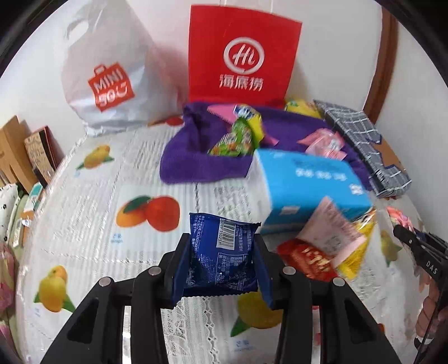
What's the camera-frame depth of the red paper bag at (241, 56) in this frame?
26.6cm
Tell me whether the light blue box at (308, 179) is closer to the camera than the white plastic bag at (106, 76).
Yes
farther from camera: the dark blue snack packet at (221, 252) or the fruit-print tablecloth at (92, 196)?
The fruit-print tablecloth
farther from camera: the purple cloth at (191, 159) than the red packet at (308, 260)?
Yes
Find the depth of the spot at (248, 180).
22.8cm
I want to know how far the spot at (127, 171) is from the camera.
23.4cm
